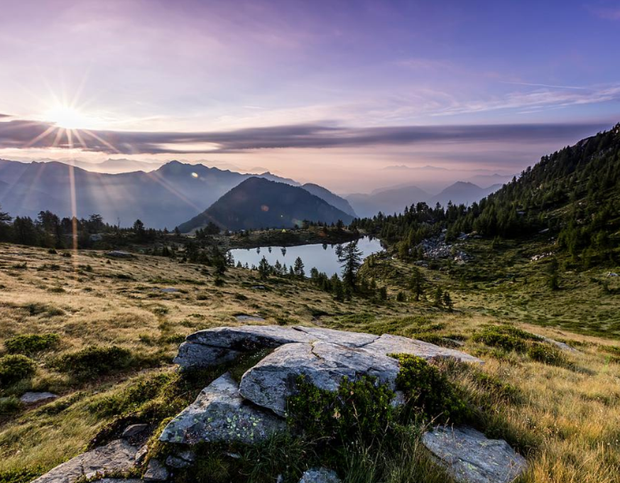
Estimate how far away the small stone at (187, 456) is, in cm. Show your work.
Edge pixels: (176, 455), (195, 455)
Physical size ≈ 32.6 cm
Size in the image = 195 - 176 = 19 px
Focal length ≈ 270 px
Depth = focal length * physical size / size in the image = 270 * 32.6 / 19 = 463.3 cm
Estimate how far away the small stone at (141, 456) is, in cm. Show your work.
Edge pixels: (146, 444), (135, 464)
Physical size ≈ 42.3 cm
Size in the image = sqrt((146 - 135)^2 + (464 - 444)^2) = 23 px
Depth = focal length * physical size / size in the image = 270 * 42.3 / 23 = 496.6 cm
